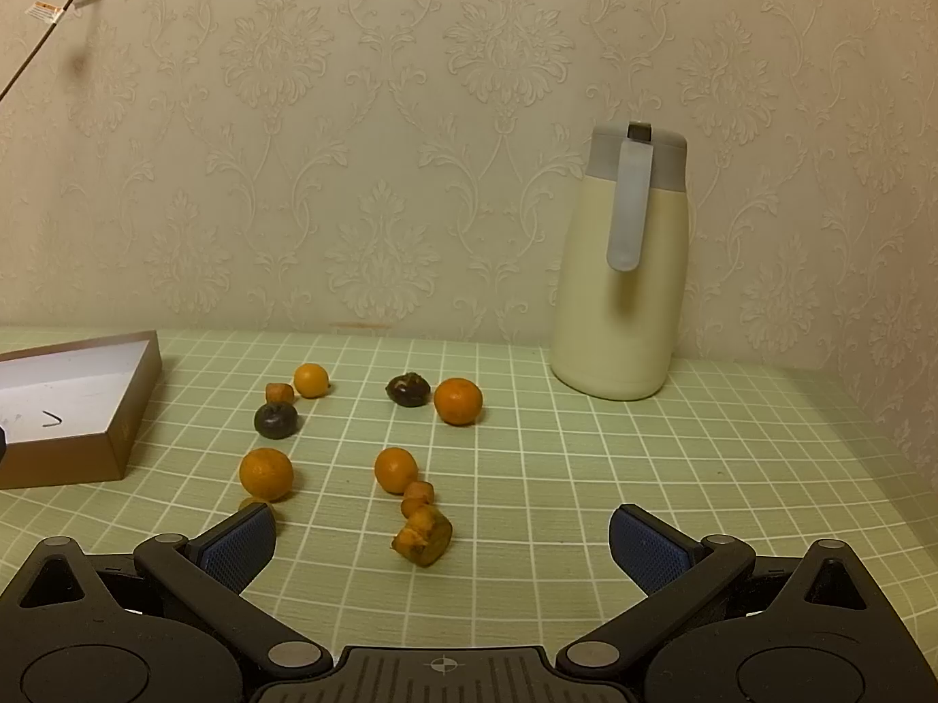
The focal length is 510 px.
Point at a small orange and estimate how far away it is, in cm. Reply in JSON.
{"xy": [457, 398], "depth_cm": 43.7}
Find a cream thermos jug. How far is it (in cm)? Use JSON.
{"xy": [623, 260], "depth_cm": 38.9}
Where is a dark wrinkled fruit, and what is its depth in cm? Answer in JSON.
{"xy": [276, 420], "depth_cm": 41.5}
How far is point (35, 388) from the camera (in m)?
0.46
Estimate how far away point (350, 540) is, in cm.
32.5
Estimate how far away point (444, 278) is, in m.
0.60
